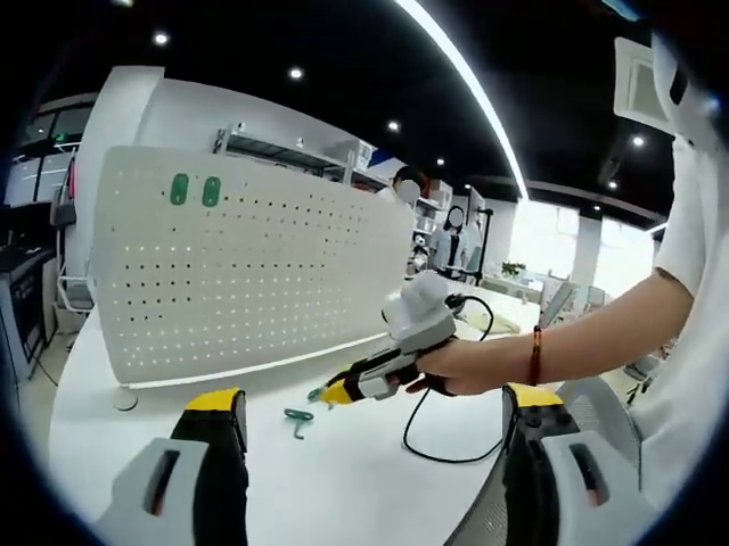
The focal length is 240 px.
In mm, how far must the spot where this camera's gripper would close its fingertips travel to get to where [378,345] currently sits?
518

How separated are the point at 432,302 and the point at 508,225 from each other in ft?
19.476

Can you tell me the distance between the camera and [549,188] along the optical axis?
380.2 cm

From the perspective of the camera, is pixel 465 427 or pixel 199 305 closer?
pixel 199 305

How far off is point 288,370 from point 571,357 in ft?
1.511

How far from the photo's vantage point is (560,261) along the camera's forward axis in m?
4.303

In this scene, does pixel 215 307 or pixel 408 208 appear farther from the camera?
pixel 408 208

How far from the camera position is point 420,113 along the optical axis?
2.902 metres

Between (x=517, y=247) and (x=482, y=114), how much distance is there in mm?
3447

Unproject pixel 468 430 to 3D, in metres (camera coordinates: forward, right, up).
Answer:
(0.325, 0.166, -0.258)

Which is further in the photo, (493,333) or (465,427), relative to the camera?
(493,333)

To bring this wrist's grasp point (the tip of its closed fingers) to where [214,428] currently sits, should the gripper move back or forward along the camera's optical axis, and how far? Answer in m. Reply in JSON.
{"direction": "back", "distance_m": 0.064}

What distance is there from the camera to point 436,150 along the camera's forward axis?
4142mm

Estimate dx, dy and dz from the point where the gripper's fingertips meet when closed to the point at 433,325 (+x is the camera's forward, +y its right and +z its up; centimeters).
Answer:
(10.7, 6.5, 0.3)

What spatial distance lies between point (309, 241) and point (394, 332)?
0.872ft

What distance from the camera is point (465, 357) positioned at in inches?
8.64

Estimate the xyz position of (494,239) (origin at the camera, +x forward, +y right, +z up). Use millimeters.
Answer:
(5222, 2991, 941)

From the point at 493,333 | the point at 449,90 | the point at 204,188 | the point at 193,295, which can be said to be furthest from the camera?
the point at 449,90

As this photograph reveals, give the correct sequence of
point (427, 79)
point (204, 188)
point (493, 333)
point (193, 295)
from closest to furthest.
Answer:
point (204, 188), point (193, 295), point (493, 333), point (427, 79)

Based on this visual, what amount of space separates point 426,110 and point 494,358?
3676mm

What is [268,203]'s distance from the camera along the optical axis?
35.3 centimetres

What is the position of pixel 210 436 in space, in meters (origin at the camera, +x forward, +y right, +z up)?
(0.055, -0.055, -0.054)

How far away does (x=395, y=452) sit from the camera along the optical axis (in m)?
0.274

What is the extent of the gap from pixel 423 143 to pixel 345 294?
4.373m

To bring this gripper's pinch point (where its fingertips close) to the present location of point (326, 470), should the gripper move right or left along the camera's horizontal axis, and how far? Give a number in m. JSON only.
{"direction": "left", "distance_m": 0.053}

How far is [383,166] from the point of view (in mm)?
3957

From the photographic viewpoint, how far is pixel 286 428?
0.933ft
